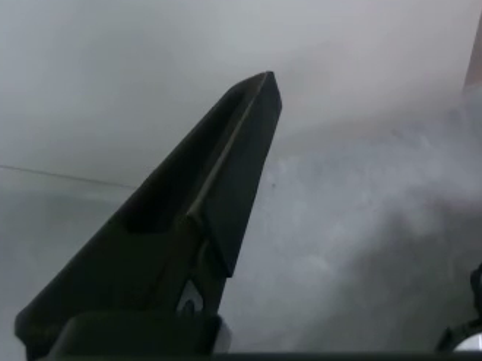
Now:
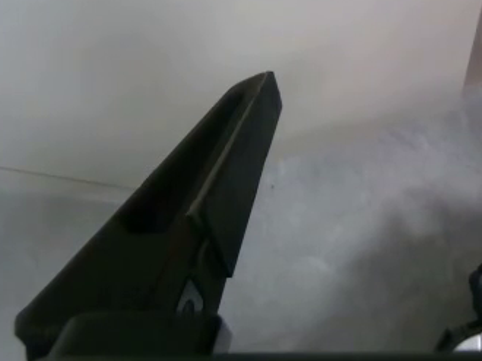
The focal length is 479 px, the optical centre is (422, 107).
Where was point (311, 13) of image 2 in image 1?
[312, 12]
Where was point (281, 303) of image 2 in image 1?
[281, 301]
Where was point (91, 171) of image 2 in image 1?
[91, 170]
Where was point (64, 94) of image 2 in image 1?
[64, 93]
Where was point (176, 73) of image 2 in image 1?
[175, 72]
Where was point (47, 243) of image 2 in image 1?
[47, 242]
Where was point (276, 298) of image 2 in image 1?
[277, 297]
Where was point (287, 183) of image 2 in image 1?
[287, 182]
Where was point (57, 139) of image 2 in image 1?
[57, 138]
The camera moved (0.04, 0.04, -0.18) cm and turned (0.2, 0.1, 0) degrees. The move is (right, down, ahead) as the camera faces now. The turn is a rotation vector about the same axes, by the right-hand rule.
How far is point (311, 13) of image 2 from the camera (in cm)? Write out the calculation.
In image 1: (312, 12)
Lens distortion: small
With the camera's turn undone = (312, 12) rotated by (-0.2, -0.1, 0) degrees = (311, 14)
Disparity in y = 14 - 13 = 1 px, too small to triangulate
Depth by eye: about 30.1 cm
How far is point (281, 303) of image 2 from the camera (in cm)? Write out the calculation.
In image 1: (281, 301)
Lens distortion: small
With the camera's turn undone = (281, 301) rotated by (-0.2, -0.1, 0) degrees = (280, 303)
Disparity in x = 280 - 281 = -1 px, too small to triangulate
Depth by eye: about 67.9 cm
